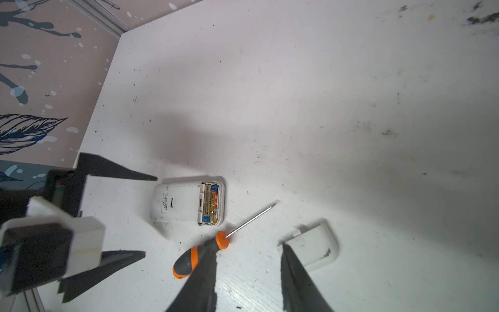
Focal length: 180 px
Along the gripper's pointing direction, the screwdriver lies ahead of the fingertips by 6.8 centimetres.
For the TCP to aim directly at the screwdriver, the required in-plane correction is 7.2 centimetres to the left and 11.4 centimetres down.
